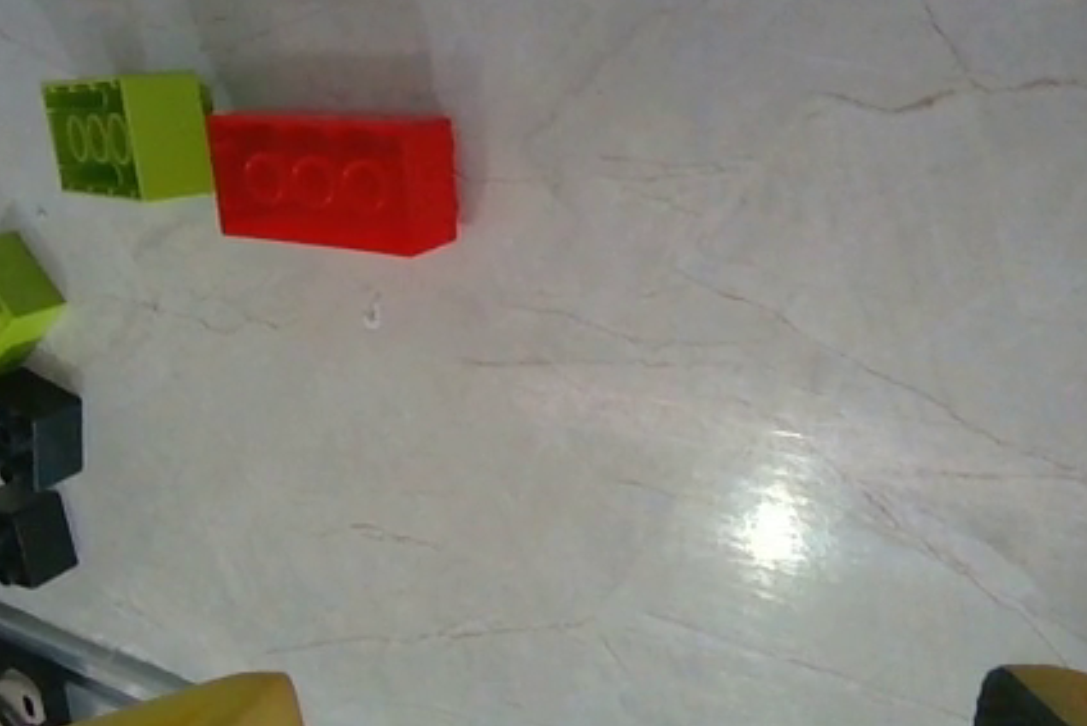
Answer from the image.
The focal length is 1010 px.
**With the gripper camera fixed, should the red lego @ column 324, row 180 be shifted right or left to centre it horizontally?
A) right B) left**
A

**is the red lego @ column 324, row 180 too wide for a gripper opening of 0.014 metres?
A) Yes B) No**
A

